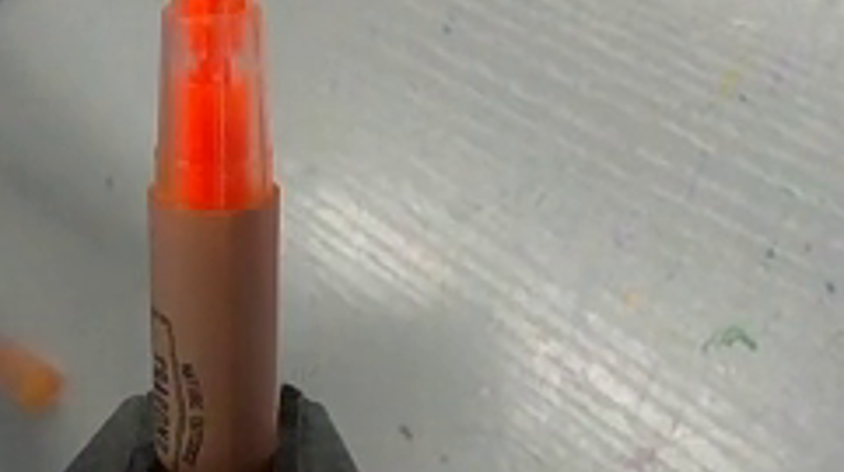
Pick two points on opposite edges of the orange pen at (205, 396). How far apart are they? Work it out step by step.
Actual size ≈ 1.0 cm
Edges: (155, 396), (274, 396)
Size in the image = 274 - 155 = 119 px
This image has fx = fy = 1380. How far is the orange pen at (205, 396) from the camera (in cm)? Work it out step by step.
Distance from the camera = focal length * actual size / size in the image = 1380 * 1.0 / 119 = 11.6 cm
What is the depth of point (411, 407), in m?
0.316
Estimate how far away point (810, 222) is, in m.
0.264
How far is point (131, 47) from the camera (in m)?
0.364
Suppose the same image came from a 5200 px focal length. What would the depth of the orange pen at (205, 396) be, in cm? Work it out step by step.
Distance from the camera = focal length * actual size / size in the image = 5200 * 1.0 / 119 = 43.7 cm
